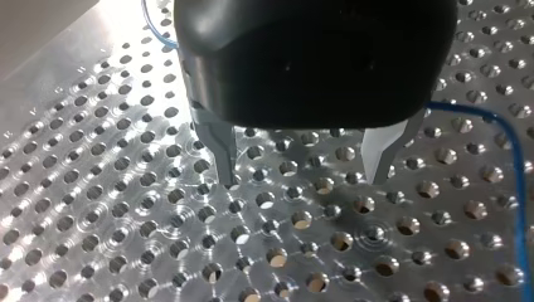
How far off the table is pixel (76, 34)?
0 cm
